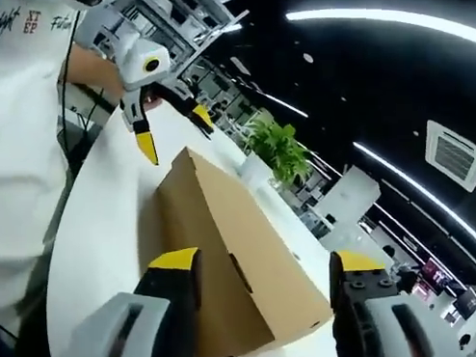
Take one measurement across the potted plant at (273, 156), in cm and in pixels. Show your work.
Physical size ≈ 26.4 cm
Edges: (272, 121), (275, 178)
Size in the image = √((275 − 272)² + (178 − 121)²) = 57 px
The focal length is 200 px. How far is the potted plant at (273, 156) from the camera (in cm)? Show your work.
Distance = focal length × physical size ÷ size in the image = 200 × 26.4 ÷ 57 = 92.6 cm
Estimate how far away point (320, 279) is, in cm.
55.3
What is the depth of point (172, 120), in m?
0.771
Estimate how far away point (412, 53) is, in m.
1.461
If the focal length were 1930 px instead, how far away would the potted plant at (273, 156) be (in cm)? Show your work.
Distance = focal length × physical size ÷ size in the image = 1930 × 26.4 ÷ 57 = 893.9 cm
